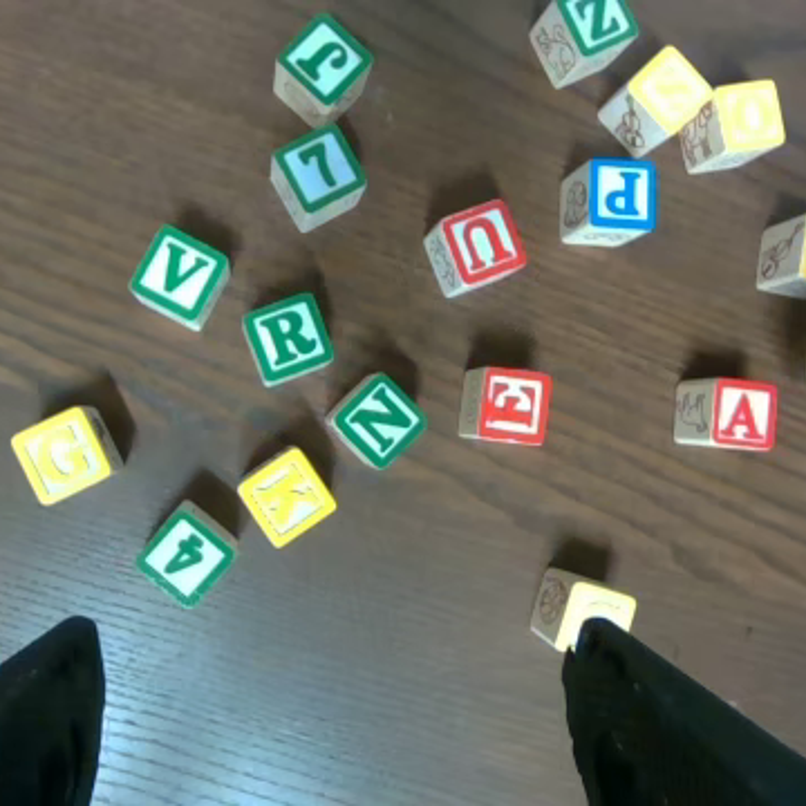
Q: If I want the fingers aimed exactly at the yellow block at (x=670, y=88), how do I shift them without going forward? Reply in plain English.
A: Needs 149 mm to the right and 57 mm up to point at the yellow block at (x=670, y=88).
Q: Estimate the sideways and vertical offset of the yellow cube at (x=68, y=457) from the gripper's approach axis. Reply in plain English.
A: The sideways and vertical offset from the gripper's axis to the yellow cube at (x=68, y=457) is 102 mm to the left and 72 mm down.
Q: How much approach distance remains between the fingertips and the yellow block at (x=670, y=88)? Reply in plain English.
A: About 273 mm along the axis.
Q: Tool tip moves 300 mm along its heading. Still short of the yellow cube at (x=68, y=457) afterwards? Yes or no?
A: no
